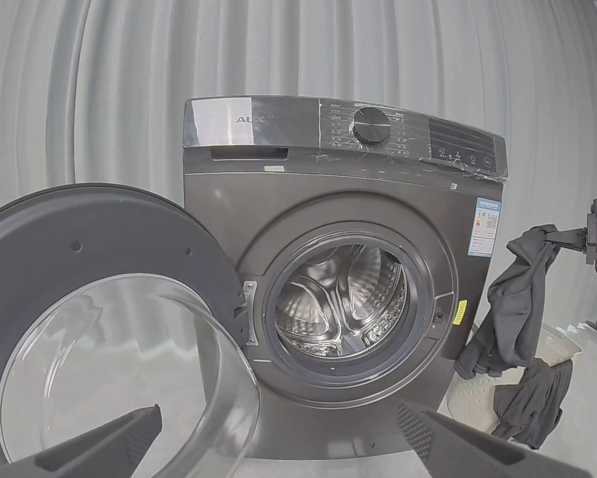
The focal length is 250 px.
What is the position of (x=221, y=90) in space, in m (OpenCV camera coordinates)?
(-0.260, -0.537, 0.827)

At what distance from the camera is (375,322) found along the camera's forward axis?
592mm

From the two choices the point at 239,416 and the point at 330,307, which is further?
the point at 330,307

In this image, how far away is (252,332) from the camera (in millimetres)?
455

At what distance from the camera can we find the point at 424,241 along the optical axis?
44.7 cm

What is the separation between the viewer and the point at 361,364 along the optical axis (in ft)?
1.718

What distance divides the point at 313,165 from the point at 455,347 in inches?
19.50

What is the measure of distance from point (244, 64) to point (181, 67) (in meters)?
0.232

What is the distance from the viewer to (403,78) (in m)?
0.942

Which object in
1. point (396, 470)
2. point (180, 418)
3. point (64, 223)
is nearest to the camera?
point (64, 223)

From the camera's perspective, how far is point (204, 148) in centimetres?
37.5

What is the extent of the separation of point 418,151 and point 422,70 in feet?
2.627

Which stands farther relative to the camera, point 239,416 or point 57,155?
point 57,155

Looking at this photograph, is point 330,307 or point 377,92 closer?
point 330,307

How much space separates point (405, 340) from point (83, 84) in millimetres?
1357

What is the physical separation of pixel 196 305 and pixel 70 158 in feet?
3.243

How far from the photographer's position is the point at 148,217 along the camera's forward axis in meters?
0.226

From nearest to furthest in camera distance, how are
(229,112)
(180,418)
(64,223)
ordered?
1. (64,223)
2. (180,418)
3. (229,112)

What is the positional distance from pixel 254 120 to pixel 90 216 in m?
0.283

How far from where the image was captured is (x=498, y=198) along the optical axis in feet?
1.424

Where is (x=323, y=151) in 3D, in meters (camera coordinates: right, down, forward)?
(0.039, -0.136, 0.391)

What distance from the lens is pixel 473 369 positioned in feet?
1.476

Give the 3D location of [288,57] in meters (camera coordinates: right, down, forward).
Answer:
(-0.026, -0.665, 0.839)
